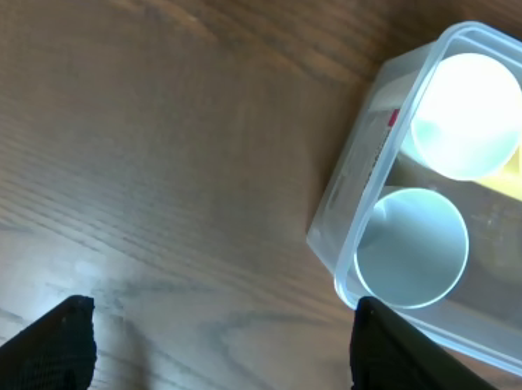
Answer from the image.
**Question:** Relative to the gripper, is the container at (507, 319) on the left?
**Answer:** No

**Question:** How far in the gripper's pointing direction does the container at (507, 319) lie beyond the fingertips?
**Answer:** Roughly 0.224m

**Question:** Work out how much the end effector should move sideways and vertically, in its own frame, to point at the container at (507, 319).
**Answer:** Right by 0.256m and down by 0.228m

